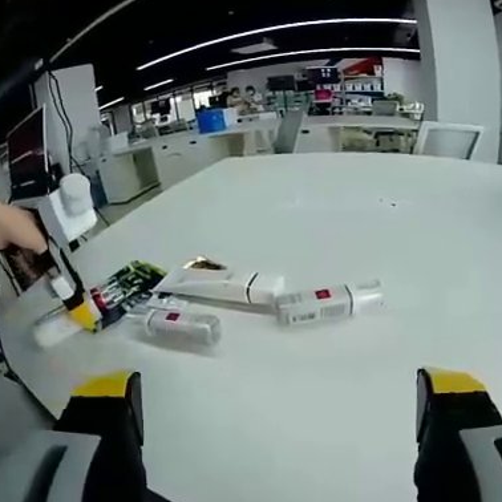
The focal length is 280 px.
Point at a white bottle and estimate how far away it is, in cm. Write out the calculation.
Location: (312, 306)
Opposite edges: (276, 312), (381, 293)
Size in the image = sqrt((381 - 276)^2 + (312 - 293)^2) = 107 px
True size ≈ 12.0 cm
Depth = focal length * true size / size in the image = 280 * 12.0 / 107 = 31.4 cm
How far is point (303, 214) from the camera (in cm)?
56.6
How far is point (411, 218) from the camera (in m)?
0.500
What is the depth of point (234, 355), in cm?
27.5
